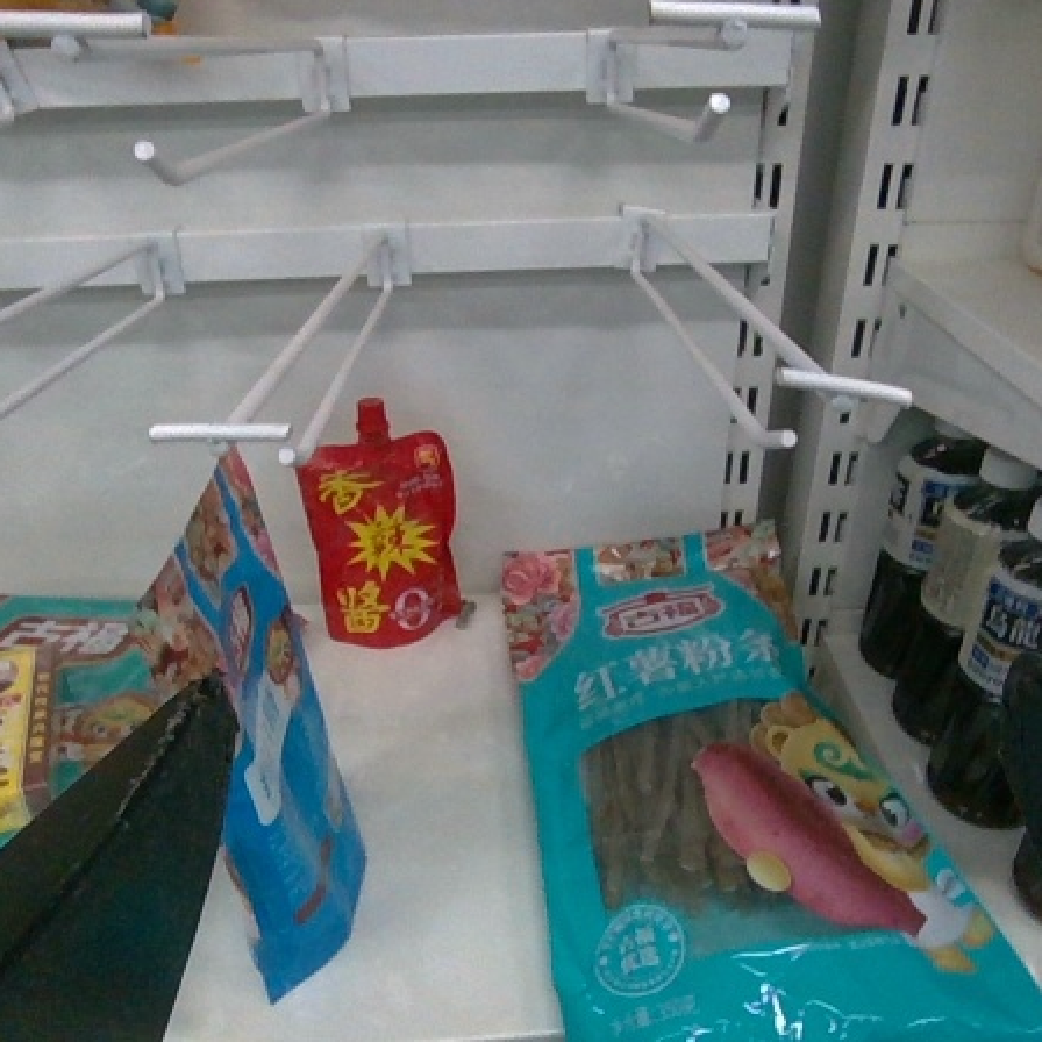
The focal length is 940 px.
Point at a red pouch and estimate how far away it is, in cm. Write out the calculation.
Location: (380, 494)
Edges: (311, 535), (455, 507)
Apparent size = √((455 − 311)² + (535 − 507)²) = 147 px
True size ≈ 9.4 cm
Depth = focal length × true size ÷ apparent size = 940 × 9.4 ÷ 147 = 60.1 cm
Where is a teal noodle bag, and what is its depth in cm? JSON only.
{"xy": [747, 885], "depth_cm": 41.8}
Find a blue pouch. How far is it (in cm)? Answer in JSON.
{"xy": [215, 610], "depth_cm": 36.0}
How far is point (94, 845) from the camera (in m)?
0.073
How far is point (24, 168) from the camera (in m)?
0.518
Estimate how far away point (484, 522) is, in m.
0.666
